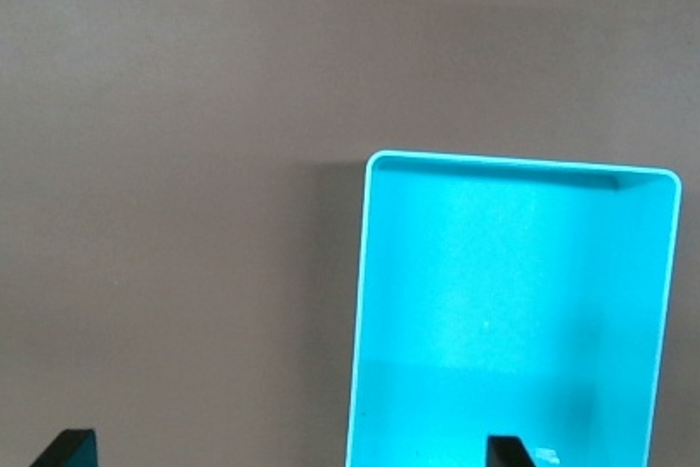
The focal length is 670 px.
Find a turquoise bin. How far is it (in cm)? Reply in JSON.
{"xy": [517, 276], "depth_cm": 61.0}
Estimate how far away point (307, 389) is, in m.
0.631
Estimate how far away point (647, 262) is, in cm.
57.0
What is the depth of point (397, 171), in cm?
60.2
